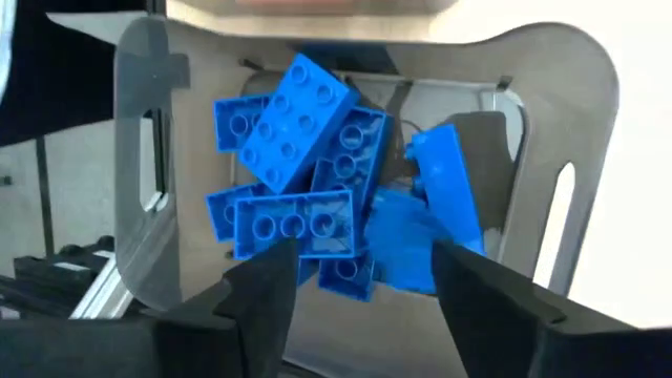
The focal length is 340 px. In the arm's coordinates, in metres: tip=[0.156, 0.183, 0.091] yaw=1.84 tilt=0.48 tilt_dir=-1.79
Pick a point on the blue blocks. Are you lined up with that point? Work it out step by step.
Blue blocks: at (314, 184)
Going straight down, the gripper lands at: (414, 213)
Offset right in the image ≈ -0.055 m
Offset up in the image ≈ 0.012 m
Image right, in the arm's axes = (cos(yaw), sin(yaw)) = (cos(1.84), sin(1.84)) = (-0.266, 0.964)
Image up, in the arm's axes = (-sin(yaw), cos(yaw)) = (-0.964, -0.266)
Move = offset right * image right + offset up * image up = -0.055 * (-0.266, 0.964) + 0.012 * (-0.964, -0.266) = (0.003, -0.056) m
New position = tip + move = (0.156, 0.183) + (0.003, -0.056) = (0.159, 0.127) m
Length of the move = sqrt(0.003^2 + (-0.056)^2) = 0.056 m
Lined up (within 0.02 m)? 0.056 >= 0.02, so no
